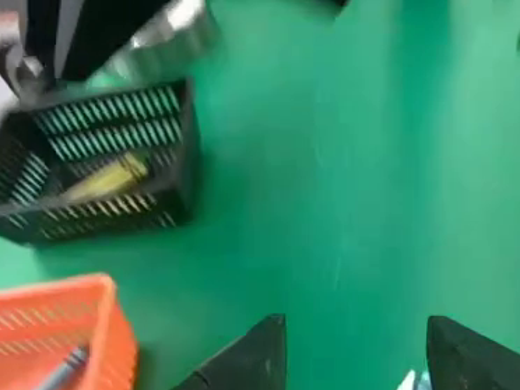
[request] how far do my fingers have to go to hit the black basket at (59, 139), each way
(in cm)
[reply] left 21.7 cm, up 2.1 cm, forward 27.2 cm
